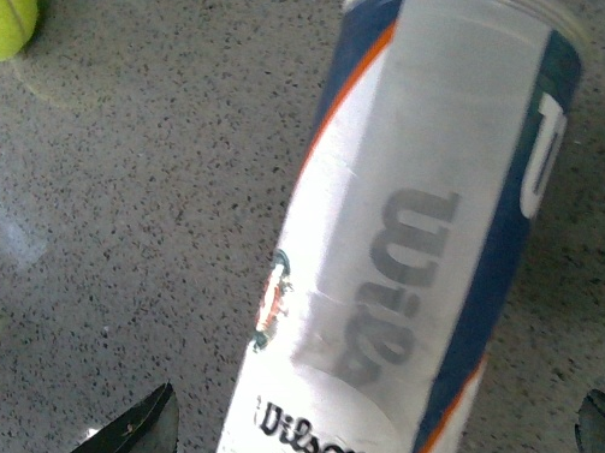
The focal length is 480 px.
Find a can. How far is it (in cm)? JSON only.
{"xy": [439, 127], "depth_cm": 10.7}
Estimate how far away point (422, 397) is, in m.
0.116
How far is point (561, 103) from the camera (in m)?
0.115
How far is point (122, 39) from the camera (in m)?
0.242
